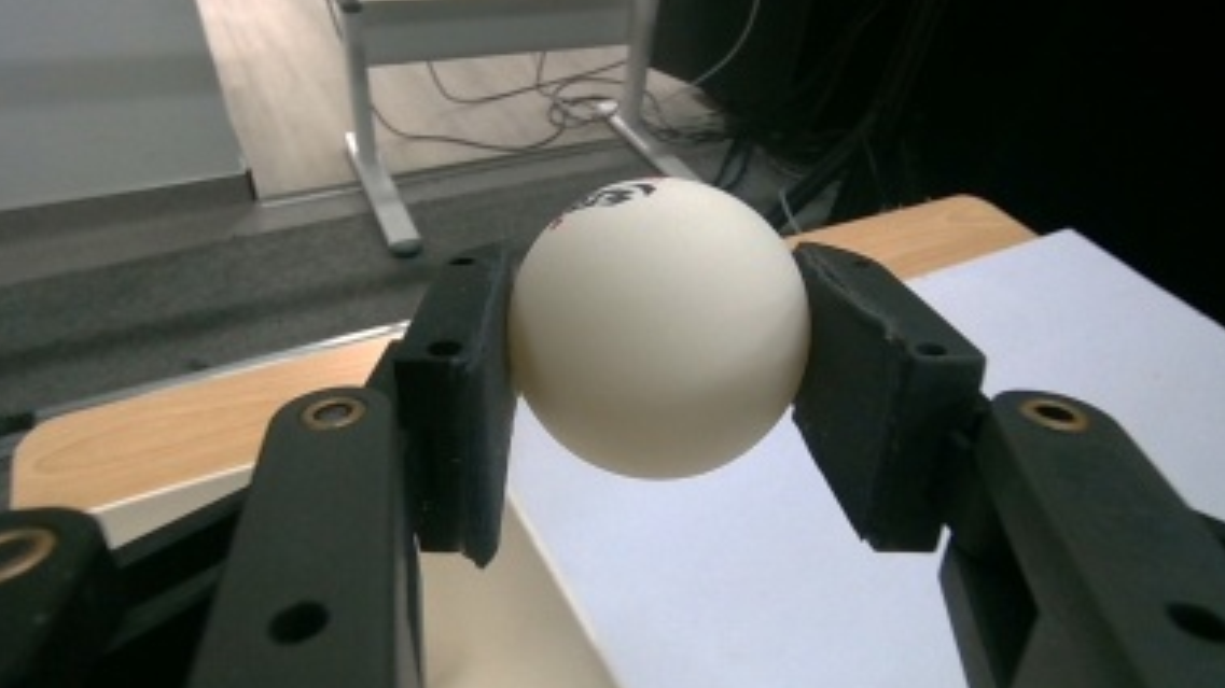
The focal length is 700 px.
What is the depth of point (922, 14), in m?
1.436
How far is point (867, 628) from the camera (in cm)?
33.5
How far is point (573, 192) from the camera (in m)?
1.898
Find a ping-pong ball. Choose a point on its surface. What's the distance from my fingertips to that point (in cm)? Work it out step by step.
Where the fingertips would meet: pixel (638, 331), depth ≈ 10.8 cm
Ping-pong ball: pixel (657, 308), depth ≈ 9.6 cm
Forward = object depth − fingertip depth = 9.6 − 10.8 = -1.2 cm
Right of the fingertips ≈ 0.2 cm
Down from the fingertips ≈ -0.3 cm
Straight-line distance = √(forward² + right² + down²) = √((-1.2)² + 0.2² + (-0.3)²) = 1.3 cm
